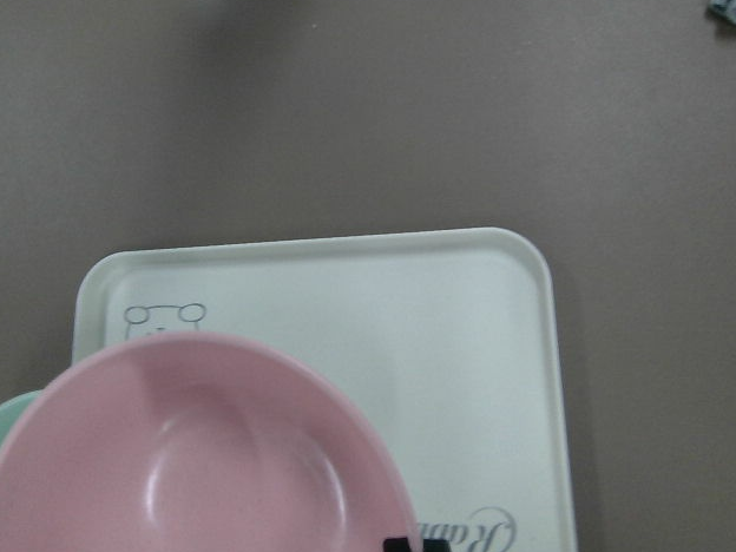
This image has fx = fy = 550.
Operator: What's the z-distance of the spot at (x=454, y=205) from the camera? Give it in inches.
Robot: 13.3 in
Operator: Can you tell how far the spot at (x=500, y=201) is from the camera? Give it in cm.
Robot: 33.3 cm
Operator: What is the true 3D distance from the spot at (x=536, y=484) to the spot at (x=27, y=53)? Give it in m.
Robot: 0.491 m
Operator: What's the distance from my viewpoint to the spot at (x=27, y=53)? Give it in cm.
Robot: 43.8 cm
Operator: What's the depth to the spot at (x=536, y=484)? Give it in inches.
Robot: 11.9 in
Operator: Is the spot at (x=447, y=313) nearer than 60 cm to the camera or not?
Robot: Yep
